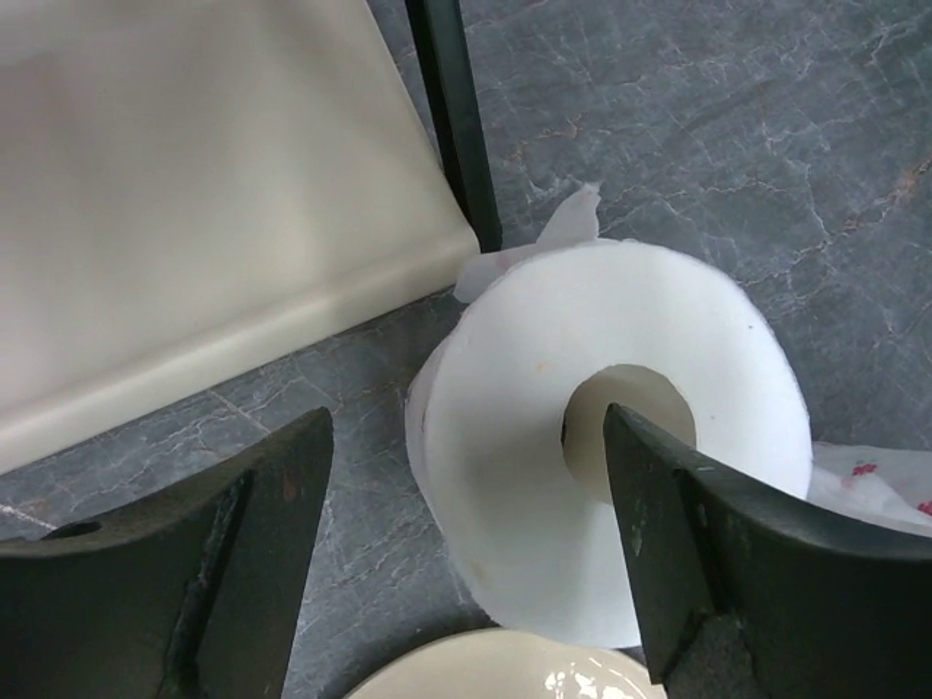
Input: How far forward along the gripper's pointing direction does the roll located at (590,326) sit relative to the gripper's fingertips? Tell me briefly.
Output: 2.2 cm in the pointing direction.
Input: How far left or right of the fingertips is the roll located at (590,326)? Tell me briefly.
Output: Estimate: 3.3 cm to the right.
